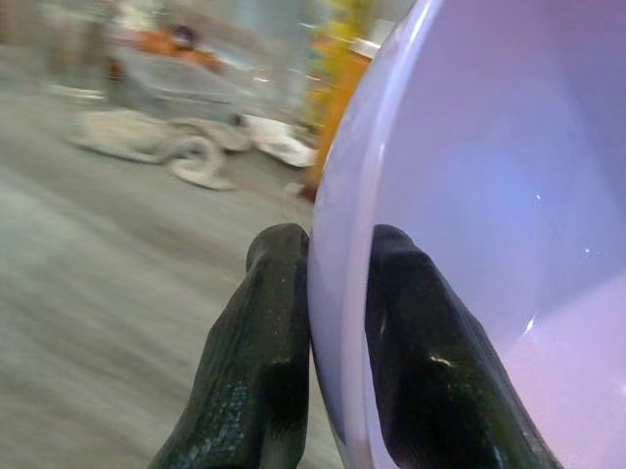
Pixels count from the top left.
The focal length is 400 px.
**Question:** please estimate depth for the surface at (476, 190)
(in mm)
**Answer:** 119 mm

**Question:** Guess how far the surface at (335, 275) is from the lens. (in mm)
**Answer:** 64 mm

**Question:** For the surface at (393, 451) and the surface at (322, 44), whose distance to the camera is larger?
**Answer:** the surface at (322, 44)

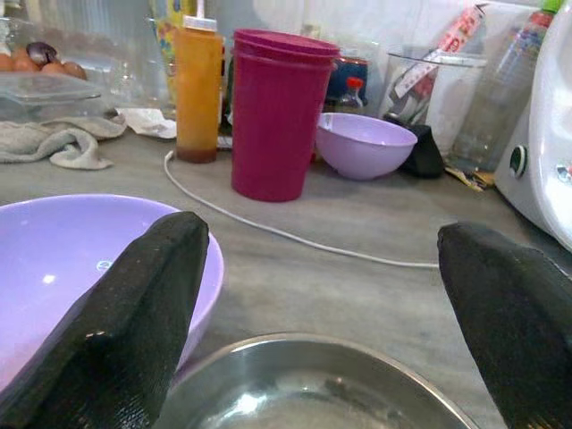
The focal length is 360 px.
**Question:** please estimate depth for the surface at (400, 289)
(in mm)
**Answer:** 285 mm

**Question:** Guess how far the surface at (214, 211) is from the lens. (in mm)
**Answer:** 352 mm

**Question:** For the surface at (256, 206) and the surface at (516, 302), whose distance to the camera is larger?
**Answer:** the surface at (256, 206)

